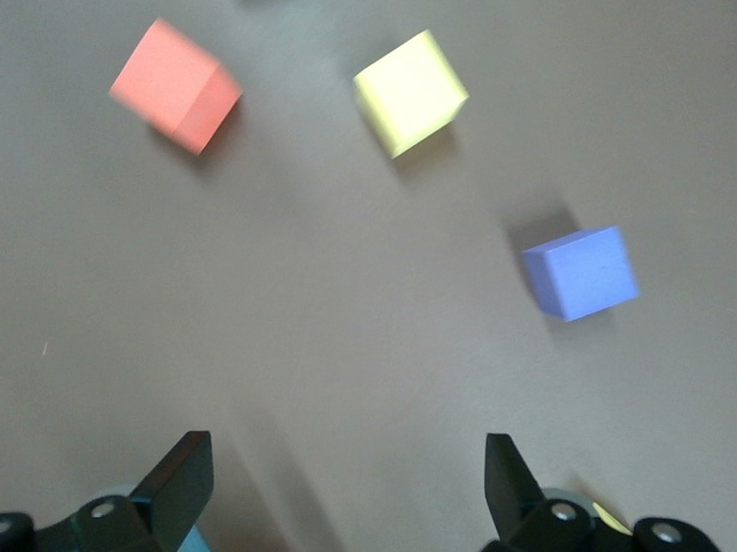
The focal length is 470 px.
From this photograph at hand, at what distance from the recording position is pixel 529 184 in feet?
1.378

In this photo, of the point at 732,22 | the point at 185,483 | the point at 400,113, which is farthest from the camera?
the point at 732,22

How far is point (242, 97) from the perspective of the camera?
417 mm

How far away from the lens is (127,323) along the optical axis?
1.395ft

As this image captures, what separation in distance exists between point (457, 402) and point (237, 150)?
30.5cm

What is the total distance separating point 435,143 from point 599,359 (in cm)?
25.2

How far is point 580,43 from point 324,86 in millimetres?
234

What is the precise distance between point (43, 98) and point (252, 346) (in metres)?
0.287

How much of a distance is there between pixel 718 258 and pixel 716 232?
24 mm

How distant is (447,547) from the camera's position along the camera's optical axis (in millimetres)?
436

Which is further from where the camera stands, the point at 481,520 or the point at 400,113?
the point at 481,520

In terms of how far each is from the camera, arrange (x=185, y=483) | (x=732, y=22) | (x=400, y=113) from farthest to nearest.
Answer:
(x=732, y=22), (x=400, y=113), (x=185, y=483)

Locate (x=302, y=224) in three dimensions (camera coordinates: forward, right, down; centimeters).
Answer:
(42.1, -5.9, -4.6)

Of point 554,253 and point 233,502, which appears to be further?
point 233,502

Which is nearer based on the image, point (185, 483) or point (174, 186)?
point (185, 483)

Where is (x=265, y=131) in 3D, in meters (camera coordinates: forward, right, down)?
(0.418, -0.092, -0.129)

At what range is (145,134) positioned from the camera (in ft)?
1.372

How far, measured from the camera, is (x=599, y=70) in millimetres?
415

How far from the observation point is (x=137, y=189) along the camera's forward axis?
1.378 ft

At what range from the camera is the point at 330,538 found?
1.427ft

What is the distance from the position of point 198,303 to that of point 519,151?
12.69 inches

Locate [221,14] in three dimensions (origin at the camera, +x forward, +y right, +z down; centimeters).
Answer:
(41.4, -13.0, -23.1)

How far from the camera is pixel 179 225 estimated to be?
16.58 inches
